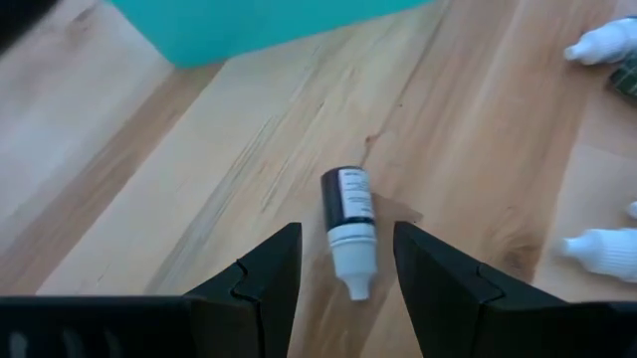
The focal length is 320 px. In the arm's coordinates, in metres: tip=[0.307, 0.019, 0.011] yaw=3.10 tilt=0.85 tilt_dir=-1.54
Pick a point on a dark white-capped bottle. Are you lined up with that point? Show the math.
Dark white-capped bottle: pixel (349, 221)
Where the gripper would land if lowered vertically: (350, 241)
Offset right in the image ≈ 0.001 m
Offset up in the image ≈ 0.007 m
Image right, in the arm's axes = (cos(yaw), sin(yaw)) = (cos(3.10), sin(3.10)) = (-0.999, 0.042)
Image up, in the arm's axes = (-sin(yaw), cos(yaw)) = (-0.042, -0.999)
Move = offset right × image right + offset up × image up = 0.001 × (-0.999, 0.042) + 0.007 × (-0.042, -0.999) = (-0.001, -0.007) m
Goal = tip + move = (0.307, 0.019) + (-0.001, -0.007) = (0.306, 0.012) m
Distance to move = √((-0.001)² + (-0.007)²) = 0.007 m
Lined up (within 0.02 m)? 0.007 < 0.02, so yes
